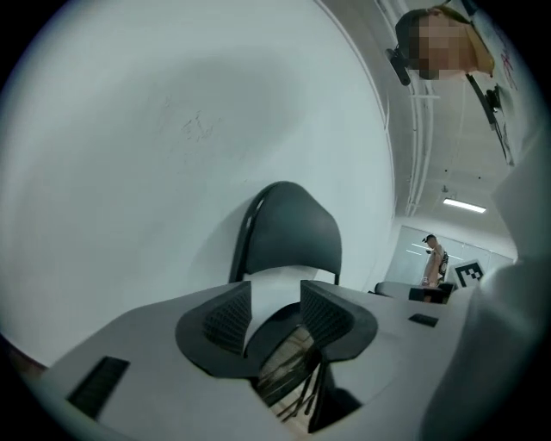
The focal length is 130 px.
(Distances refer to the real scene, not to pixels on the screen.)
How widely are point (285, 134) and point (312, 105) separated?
0.163 metres

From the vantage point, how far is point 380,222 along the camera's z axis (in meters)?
1.388

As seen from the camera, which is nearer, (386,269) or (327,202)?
(327,202)

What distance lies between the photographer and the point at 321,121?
0.329 metres

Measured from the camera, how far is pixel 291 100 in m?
0.247

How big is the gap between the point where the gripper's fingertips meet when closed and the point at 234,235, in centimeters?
17.0

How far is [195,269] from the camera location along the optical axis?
21.8cm

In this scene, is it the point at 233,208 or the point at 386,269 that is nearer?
the point at 233,208

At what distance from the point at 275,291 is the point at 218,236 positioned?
10.65 inches

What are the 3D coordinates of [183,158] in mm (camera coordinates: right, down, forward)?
(-137, -95, 162)

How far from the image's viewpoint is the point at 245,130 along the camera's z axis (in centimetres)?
20.9

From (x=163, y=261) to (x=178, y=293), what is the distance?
7.8 centimetres

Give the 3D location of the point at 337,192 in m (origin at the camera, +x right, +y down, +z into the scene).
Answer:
(0.250, -0.111, 0.476)

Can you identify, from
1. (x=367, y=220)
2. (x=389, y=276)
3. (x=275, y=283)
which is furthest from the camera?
(x=389, y=276)

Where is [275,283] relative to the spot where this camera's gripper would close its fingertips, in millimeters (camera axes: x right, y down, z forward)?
(-7, 138, 260)

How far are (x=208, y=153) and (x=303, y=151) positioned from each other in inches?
9.22

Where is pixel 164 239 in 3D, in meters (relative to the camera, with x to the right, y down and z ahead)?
(-0.179, 0.031, 0.174)

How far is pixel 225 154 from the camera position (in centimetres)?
20.0

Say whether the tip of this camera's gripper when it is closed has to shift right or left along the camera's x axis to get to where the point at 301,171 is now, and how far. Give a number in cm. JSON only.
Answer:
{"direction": "right", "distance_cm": 6.3}

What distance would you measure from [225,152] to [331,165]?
36.1cm

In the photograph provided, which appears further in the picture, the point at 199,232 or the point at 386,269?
the point at 386,269

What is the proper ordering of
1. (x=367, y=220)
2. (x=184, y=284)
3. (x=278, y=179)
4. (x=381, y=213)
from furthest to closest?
(x=381, y=213)
(x=367, y=220)
(x=278, y=179)
(x=184, y=284)

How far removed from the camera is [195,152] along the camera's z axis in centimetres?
17.0

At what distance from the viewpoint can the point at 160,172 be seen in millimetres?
147

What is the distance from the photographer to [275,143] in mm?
256

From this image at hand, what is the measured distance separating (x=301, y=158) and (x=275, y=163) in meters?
0.087

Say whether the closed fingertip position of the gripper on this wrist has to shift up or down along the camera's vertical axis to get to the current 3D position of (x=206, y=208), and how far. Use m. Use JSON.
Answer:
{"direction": "up", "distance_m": 0.074}
